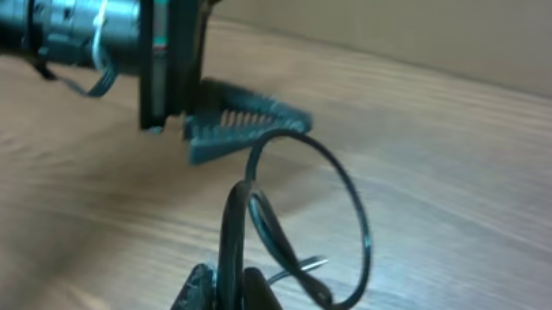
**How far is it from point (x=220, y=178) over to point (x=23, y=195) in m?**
0.241 m

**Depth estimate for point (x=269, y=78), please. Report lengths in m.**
0.541 m

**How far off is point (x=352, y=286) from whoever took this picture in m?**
0.438 m

